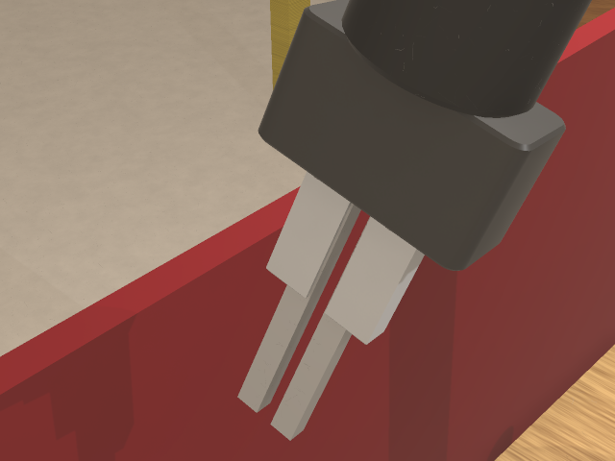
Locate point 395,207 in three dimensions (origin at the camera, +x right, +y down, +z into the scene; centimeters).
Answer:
(3.1, -0.8, 34.9)

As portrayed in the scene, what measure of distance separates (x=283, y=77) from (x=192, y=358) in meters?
0.18

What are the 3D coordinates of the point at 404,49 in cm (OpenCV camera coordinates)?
(3.0, -5.7, 31.3)

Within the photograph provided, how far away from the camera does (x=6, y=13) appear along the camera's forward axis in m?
3.73

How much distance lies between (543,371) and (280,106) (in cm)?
56.8

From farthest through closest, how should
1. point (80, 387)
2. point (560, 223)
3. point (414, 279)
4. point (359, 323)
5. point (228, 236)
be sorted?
point (560, 223), point (414, 279), point (228, 236), point (80, 387), point (359, 323)

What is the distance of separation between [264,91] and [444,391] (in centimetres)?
253.4

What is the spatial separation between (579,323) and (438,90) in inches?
24.23

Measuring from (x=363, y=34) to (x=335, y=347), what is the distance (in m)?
0.14

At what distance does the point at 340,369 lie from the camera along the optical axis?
1.968 feet

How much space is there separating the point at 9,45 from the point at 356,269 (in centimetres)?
335.6

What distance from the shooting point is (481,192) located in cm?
32.8

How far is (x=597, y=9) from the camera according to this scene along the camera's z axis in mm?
3433

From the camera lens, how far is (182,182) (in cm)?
273.7

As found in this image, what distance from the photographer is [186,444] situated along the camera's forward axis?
51.3 cm

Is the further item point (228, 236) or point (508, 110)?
point (228, 236)

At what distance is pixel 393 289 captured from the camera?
1.240ft

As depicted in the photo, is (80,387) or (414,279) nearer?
(80,387)

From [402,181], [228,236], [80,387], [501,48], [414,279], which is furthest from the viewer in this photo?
[414,279]

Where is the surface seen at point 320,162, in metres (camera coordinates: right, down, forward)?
(0.005, -0.025, 0.361)

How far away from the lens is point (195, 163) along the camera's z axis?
282.1 centimetres

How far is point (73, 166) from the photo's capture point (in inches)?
110.80
